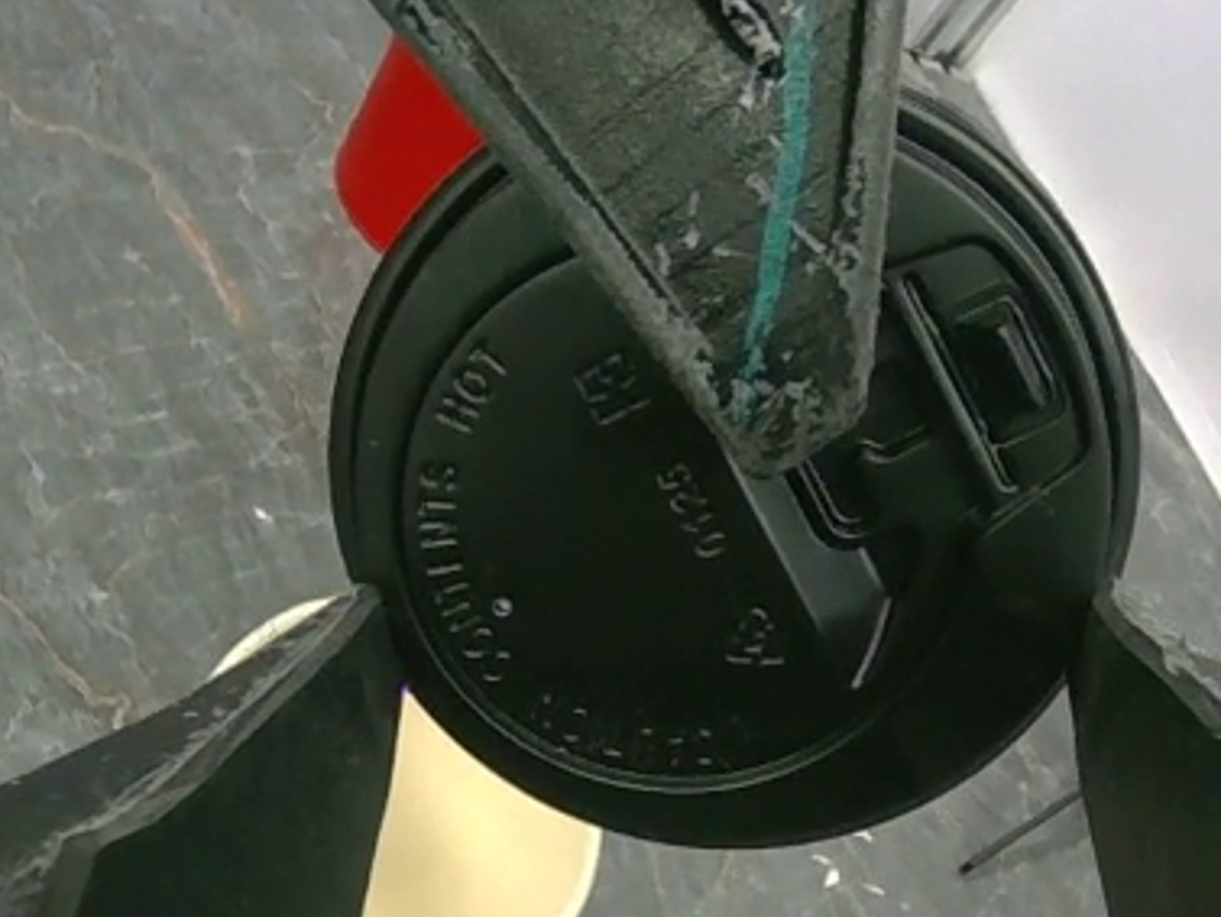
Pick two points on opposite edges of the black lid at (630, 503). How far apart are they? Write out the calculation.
True size ≈ 8.1 cm
Edge pixels: (340, 545), (1135, 432)
Size in the image = √((1135 - 340)² + (545 - 432)²) = 803 px
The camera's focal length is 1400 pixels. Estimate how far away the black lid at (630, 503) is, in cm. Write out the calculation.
Distance = focal length · true size / size in the image = 1400 · 8.1 / 803 = 14.1 cm
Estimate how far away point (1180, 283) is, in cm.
84.8
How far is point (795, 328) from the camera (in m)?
0.12
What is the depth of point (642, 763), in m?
0.14
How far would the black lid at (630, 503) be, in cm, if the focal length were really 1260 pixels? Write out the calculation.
Distance = focal length · true size / size in the image = 1260 · 8.1 / 803 = 12.7 cm
